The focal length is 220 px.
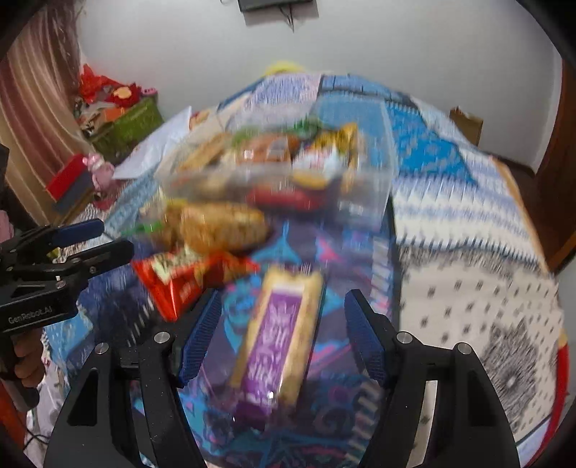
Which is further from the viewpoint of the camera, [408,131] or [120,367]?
[408,131]

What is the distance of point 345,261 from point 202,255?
115mm

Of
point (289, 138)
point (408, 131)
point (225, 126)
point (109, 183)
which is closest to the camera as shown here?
point (289, 138)

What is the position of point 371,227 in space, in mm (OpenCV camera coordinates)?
(84, -11, 196)

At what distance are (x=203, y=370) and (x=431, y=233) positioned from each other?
23.2 centimetres

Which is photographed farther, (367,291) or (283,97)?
(283,97)

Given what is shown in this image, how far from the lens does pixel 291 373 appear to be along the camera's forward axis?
0.113 metres

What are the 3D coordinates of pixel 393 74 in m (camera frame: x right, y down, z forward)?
(0.636, -0.934, 0.884)

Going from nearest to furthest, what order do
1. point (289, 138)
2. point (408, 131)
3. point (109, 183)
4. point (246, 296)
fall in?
point (246, 296) < point (289, 138) < point (408, 131) < point (109, 183)

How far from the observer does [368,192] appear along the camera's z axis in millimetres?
165

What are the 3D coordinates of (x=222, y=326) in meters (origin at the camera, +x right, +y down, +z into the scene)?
(-0.046, 0.068, 0.161)

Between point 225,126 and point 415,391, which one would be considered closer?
point 415,391

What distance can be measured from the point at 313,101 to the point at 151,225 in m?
0.379

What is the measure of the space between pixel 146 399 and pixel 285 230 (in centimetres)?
18.6

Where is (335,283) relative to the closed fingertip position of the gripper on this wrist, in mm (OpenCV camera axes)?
(40, -2, 36)

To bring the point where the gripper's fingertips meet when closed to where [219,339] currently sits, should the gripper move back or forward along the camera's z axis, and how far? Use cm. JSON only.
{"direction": "forward", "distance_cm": 2.4}

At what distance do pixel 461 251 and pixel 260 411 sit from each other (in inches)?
8.05

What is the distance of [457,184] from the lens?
7.99 inches

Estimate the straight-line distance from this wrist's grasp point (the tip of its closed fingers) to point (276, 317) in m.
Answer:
0.015

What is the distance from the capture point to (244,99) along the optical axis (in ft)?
1.465

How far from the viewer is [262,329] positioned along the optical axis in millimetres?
131

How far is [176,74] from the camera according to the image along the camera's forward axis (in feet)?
3.559

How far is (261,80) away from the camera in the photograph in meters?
0.508

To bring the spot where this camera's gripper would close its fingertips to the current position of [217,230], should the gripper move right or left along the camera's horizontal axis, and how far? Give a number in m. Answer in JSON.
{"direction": "left", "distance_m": 0.051}

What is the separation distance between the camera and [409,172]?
23.3cm

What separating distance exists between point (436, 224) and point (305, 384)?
188 mm

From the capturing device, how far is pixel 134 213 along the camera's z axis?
341mm
